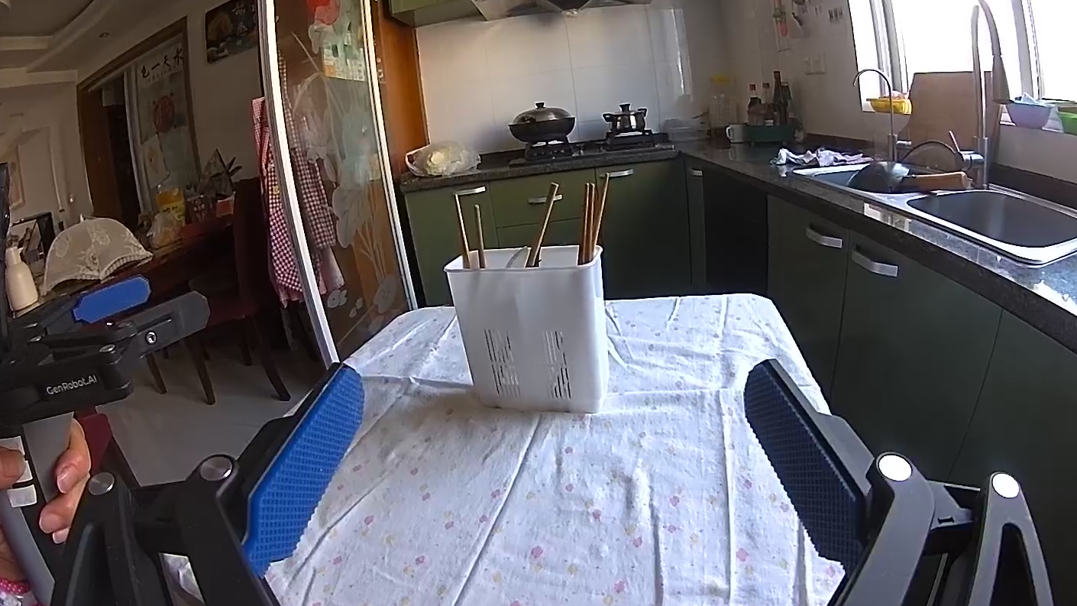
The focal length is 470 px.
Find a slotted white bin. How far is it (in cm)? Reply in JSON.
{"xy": [533, 329], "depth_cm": 43.1}
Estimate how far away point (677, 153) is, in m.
2.005
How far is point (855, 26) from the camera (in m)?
1.290
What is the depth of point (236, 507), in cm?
6.3
